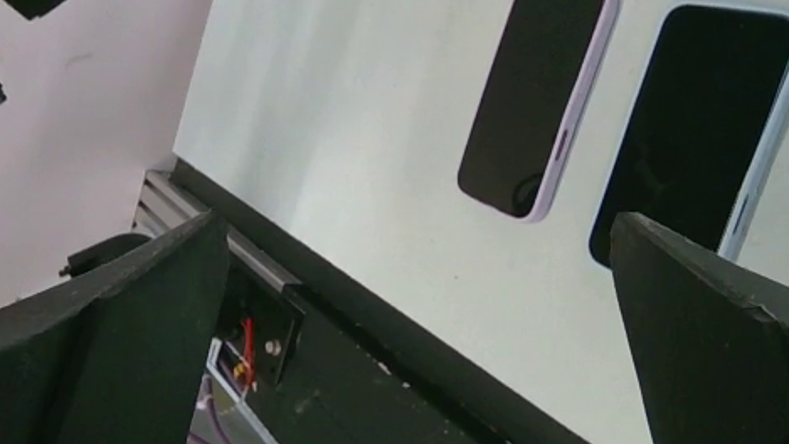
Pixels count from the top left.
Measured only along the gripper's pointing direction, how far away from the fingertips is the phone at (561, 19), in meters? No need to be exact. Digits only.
0.23
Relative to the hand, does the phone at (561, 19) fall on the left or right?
right
